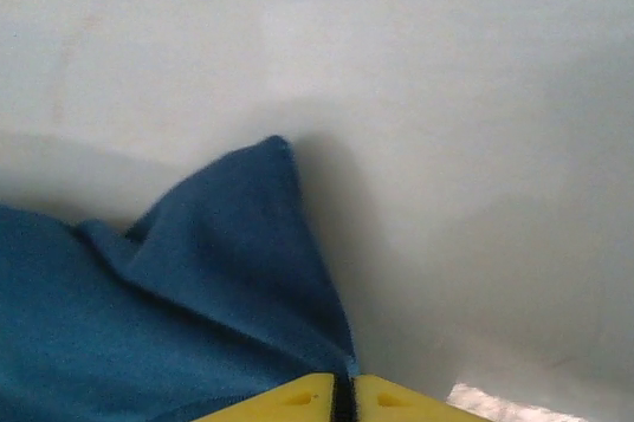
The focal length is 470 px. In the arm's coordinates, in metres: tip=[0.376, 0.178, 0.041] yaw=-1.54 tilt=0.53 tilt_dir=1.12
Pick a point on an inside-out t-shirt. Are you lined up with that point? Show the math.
Inside-out t-shirt: at (105, 337)
Where the gripper would land: (393, 345)
Error right in the picture ≈ -0.084 m
Error up in the picture ≈ -0.009 m
Picture right, in the arm's axes = (cos(yaw), sin(yaw)) = (cos(-1.54), sin(-1.54)) = (0.031, -1.000)
Picture up, in the arm's axes = (-sin(yaw), cos(yaw)) = (1.000, 0.031)
Move = error right × picture right + error up × picture up = -0.084 × (0.031, -1.000) + (-0.009) × (1.000, 0.031) = (-0.012, 0.084) m
New position = tip + move = (0.376, 0.178) + (-0.012, 0.084) = (0.364, 0.262) m
Distance to move = √((-0.012)² + 0.084²) = 0.085 m
Lined up (within 0.02 m)? 0.085 ≥ 0.02, so no
